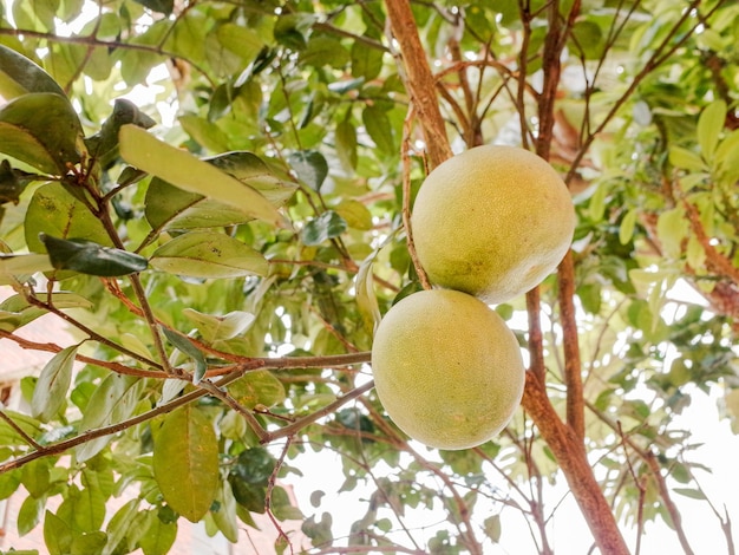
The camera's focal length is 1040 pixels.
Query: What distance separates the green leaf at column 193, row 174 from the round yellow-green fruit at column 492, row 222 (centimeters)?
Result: 32.3 cm
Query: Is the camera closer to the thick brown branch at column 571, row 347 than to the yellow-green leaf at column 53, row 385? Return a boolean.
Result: False
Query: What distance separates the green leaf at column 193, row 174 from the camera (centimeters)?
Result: 67.2 cm
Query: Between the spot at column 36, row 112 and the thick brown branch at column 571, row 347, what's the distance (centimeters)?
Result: 78.9 cm
